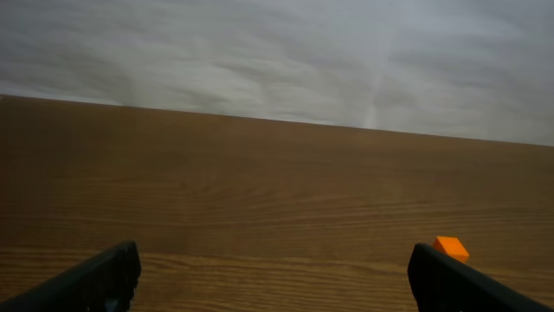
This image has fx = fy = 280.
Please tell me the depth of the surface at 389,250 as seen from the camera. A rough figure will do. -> 0.34 meters.
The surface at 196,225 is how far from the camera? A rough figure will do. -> 0.34 meters.
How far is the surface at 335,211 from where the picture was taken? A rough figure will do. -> 0.39 meters.
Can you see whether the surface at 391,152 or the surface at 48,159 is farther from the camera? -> The surface at 391,152.
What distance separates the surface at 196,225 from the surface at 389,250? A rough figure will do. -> 0.24 meters.
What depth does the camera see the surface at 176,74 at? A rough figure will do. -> 0.55 meters.
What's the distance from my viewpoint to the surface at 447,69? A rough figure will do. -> 0.59 meters.
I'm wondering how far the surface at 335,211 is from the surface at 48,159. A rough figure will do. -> 0.43 meters.
